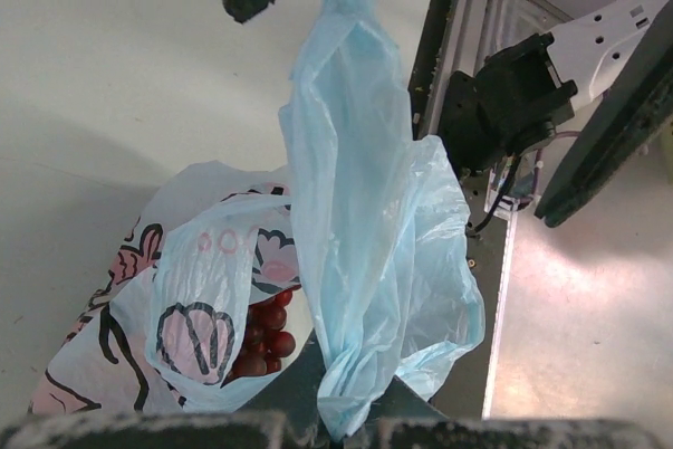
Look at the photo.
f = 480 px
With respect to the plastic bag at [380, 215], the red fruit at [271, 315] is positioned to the left in the frame.
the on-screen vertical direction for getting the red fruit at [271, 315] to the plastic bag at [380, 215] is up
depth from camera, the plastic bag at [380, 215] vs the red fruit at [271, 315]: closer
